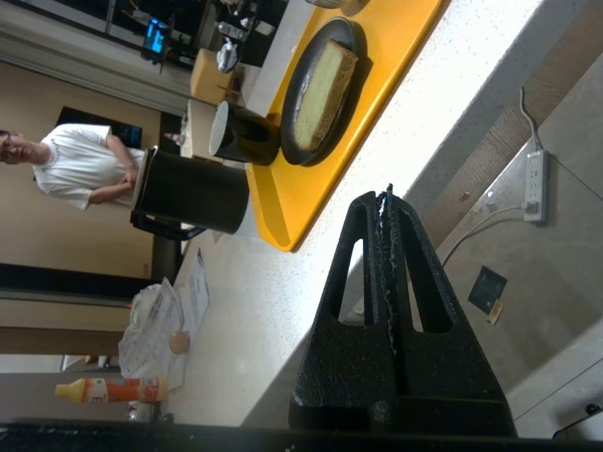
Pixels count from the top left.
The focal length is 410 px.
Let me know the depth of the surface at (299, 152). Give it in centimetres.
56.3 centimetres

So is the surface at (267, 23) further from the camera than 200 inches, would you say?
No

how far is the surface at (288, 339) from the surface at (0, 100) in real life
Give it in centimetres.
431.0 centimetres

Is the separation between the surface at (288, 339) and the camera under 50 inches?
Yes

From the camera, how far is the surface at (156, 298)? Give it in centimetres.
125.2 centimetres

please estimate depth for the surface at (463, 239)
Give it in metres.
1.359 metres

